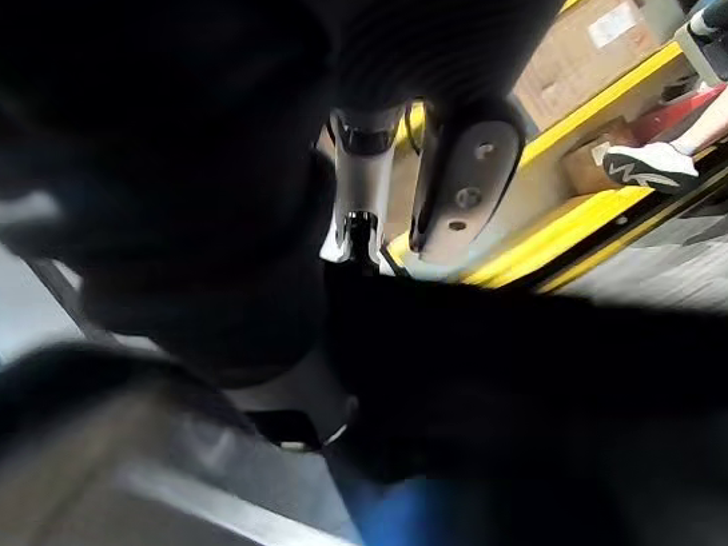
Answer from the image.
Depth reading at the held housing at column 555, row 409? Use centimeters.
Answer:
8.7
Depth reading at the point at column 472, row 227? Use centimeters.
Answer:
11.8
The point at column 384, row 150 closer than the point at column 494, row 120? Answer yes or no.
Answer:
no
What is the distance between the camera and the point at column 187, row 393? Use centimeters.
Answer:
7.9
